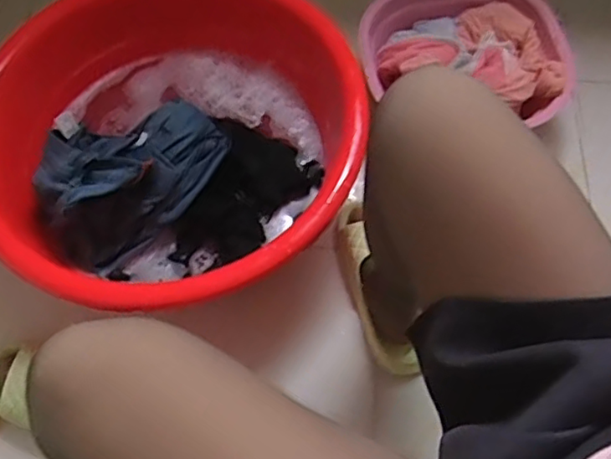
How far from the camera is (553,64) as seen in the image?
95.4 cm

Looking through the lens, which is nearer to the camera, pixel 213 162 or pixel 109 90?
pixel 213 162

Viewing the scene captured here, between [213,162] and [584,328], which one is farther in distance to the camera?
[213,162]

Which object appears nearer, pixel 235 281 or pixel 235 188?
pixel 235 281

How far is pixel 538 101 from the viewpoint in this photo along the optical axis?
3.083 feet

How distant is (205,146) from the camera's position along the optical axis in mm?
849

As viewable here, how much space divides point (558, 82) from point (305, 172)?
0.426 m

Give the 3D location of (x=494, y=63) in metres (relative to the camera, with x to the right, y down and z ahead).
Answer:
(0.290, -0.255, 0.921)

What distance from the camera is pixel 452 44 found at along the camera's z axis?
943mm

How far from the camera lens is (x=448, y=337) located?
18.76 inches

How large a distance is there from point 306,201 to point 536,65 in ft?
1.429

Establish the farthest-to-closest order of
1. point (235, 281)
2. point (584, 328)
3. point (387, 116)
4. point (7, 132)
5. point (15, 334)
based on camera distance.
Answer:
1. point (15, 334)
2. point (7, 132)
3. point (235, 281)
4. point (387, 116)
5. point (584, 328)

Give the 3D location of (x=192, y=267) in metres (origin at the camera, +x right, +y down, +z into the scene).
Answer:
(-0.161, 0.054, 0.850)

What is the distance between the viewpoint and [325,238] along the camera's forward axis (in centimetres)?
94.7

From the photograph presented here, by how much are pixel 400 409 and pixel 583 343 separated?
0.480m

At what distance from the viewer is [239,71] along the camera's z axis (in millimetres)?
979

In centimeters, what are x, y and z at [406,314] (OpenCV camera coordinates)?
(13.2, 11.1, 78.6)

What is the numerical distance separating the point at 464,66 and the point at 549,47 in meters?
0.157

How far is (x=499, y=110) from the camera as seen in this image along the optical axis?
48.1 cm

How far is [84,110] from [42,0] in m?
0.373

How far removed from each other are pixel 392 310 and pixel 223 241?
26.2 cm

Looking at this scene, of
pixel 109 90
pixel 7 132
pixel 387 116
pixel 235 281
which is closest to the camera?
pixel 387 116

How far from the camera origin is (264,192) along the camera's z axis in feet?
2.928
